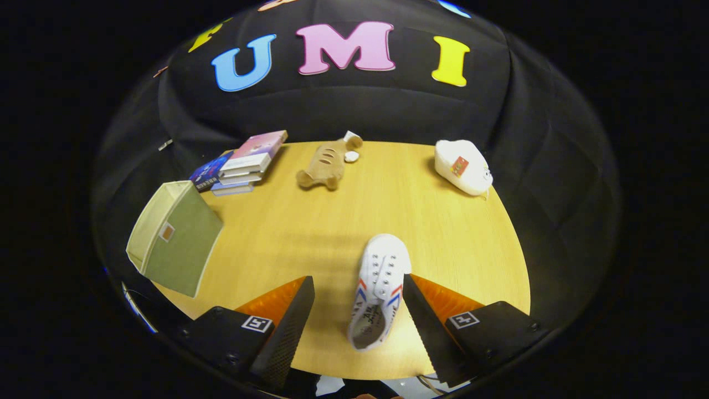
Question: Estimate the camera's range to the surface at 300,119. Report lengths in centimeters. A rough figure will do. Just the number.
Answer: 65

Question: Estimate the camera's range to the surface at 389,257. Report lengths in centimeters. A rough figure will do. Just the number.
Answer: 28

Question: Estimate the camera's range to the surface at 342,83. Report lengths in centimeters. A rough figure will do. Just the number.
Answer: 53

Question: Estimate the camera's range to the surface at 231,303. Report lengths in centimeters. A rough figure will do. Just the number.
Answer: 25

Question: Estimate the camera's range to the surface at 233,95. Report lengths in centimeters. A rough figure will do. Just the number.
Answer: 51

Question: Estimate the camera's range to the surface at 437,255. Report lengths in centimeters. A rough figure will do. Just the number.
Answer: 31

